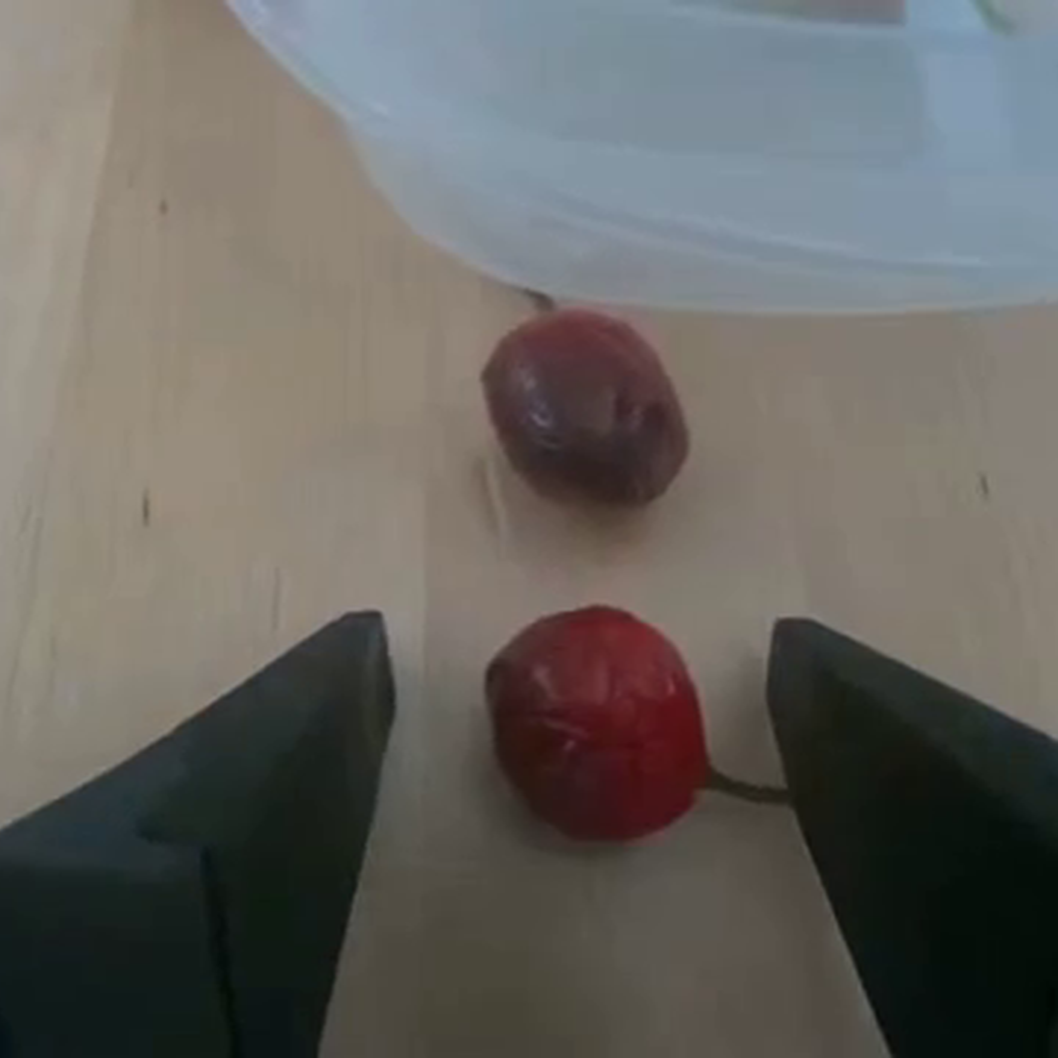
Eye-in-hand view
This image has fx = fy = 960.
breadth of the darker cherry at column 586, row 409 (inches): 0.8
the red cherry at column 595, row 721 / the darker cherry at column 586, row 409 distance (inches): 1.4
distance from camera to the red cherry at column 595, row 721 (inches): 3.8
the darker cherry at column 586, row 409 observed depth (inches): 4.3
